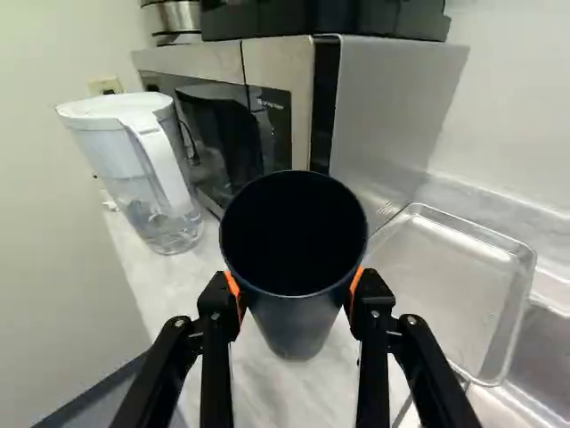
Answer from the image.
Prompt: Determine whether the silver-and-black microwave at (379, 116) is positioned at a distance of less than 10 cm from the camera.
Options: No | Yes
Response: No

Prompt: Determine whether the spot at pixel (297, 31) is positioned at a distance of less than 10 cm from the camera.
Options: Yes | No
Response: No

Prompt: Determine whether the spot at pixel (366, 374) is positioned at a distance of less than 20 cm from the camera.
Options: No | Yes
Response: Yes

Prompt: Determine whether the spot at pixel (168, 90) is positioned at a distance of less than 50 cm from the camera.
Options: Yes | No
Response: Yes

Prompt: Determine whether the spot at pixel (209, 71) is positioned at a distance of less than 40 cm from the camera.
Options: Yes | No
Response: Yes

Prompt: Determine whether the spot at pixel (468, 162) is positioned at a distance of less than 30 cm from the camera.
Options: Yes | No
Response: No

